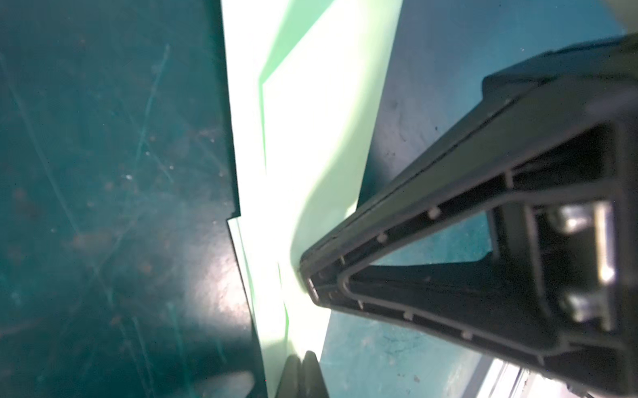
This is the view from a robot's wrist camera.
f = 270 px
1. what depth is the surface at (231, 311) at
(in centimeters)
8.2 cm
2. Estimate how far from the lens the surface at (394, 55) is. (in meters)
0.119 m
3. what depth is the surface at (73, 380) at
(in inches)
2.4 in
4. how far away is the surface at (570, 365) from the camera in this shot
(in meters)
0.071 m
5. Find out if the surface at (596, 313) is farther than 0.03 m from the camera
Yes
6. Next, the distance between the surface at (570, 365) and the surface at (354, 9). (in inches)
4.7 in
